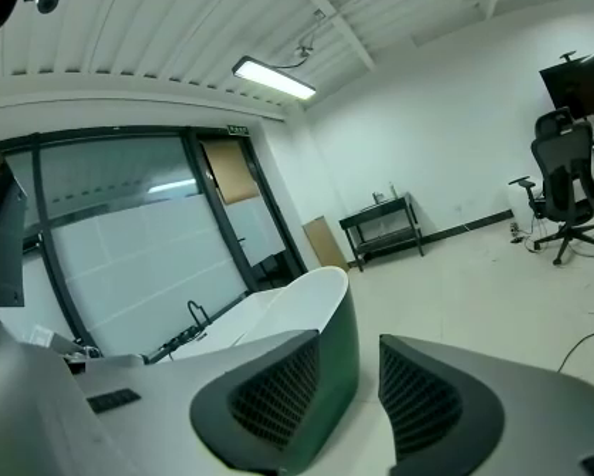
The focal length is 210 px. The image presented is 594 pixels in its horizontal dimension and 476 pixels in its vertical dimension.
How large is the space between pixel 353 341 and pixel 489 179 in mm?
2662

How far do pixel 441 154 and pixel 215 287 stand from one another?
3.159 metres

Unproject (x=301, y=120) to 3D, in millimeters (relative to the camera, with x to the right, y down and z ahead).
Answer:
(14, -1827, 3113)

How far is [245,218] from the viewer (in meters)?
2.733

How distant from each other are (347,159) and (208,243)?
7.351 ft

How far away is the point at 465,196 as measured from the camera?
223.9 cm

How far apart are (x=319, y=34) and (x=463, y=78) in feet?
6.186

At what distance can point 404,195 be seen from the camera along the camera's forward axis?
2438 millimetres

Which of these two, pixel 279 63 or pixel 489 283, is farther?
pixel 279 63

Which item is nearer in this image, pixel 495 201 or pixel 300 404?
pixel 300 404

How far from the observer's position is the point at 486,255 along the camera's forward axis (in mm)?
1617

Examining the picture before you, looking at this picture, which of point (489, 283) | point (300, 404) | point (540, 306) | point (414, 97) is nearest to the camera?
point (300, 404)

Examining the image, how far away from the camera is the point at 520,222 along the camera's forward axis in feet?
5.122

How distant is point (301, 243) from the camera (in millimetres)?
3076

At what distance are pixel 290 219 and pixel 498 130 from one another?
3.057 meters

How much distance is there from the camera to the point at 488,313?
102.9cm

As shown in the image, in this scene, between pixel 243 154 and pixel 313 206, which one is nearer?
pixel 243 154

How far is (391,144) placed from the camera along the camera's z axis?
2629mm

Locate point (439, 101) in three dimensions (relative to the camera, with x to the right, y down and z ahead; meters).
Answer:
(1.752, -1.800, 2.058)

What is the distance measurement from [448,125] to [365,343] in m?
2.750

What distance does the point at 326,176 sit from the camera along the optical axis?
124.88 inches

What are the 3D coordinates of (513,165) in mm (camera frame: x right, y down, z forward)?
(2656, -928, 1730)

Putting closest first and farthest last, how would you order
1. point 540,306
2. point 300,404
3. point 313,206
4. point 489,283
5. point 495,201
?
point 300,404, point 540,306, point 489,283, point 495,201, point 313,206
